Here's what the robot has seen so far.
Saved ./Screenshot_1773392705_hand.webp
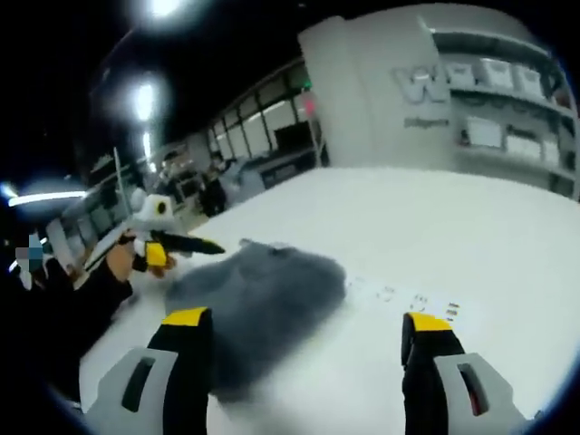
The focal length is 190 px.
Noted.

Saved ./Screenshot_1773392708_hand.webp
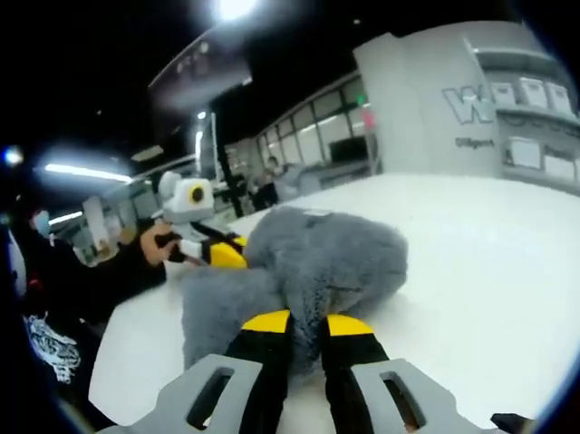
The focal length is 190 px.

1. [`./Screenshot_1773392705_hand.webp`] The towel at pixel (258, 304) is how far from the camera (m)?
Relative to the camera, the towel at pixel (258, 304) sits at a depth of 0.163 metres.
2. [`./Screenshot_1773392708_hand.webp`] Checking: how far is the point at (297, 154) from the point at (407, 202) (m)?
A string stretched from the point at (297, 154) to the point at (407, 202) would measure 4.801 metres.
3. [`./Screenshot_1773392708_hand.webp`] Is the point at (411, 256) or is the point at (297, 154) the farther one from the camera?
Comparing the point at (411, 256) with the point at (297, 154), the object at greater depth is the point at (297, 154).
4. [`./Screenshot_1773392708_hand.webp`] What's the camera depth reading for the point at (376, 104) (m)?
The image puts the point at (376, 104) at a depth of 2.119 metres.
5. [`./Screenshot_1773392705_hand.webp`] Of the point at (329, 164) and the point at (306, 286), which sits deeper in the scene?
Of the point at (329, 164) and the point at (306, 286), the more distant from the viewpoint is the point at (329, 164).
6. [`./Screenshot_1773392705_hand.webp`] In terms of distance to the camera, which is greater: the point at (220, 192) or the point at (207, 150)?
Checking the point at (220, 192) against the point at (207, 150), the farther from the camera turns out to be the point at (207, 150).
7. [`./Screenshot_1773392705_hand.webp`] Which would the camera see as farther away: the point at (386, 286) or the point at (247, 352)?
Of the two, the point at (386, 286) and the point at (247, 352), the farther is the point at (386, 286).
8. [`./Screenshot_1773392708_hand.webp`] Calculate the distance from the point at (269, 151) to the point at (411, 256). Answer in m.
The distance of the point at (269, 151) from the point at (411, 256) is about 5.970 metres.
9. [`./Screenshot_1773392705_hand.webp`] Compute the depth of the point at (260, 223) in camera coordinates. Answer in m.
The z-distance from the camera to the point at (260, 223) is 0.491 metres.
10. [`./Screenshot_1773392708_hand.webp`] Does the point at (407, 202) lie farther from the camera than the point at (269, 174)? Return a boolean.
false
